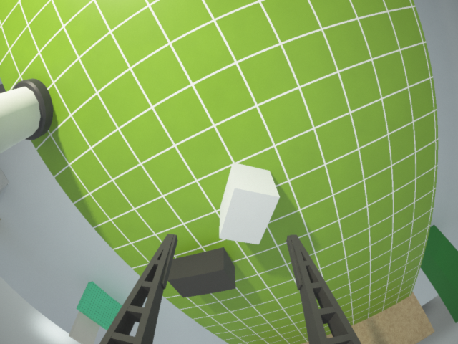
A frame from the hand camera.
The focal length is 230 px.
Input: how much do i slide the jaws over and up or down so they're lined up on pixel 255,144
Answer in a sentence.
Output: In the plane normal to the approach direction, the tool must move to align with pixel 255,144 by 2.7 centimetres right and 0.8 centimetres up.
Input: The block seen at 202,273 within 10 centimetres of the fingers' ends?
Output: Nope.
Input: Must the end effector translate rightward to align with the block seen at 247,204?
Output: Yep.
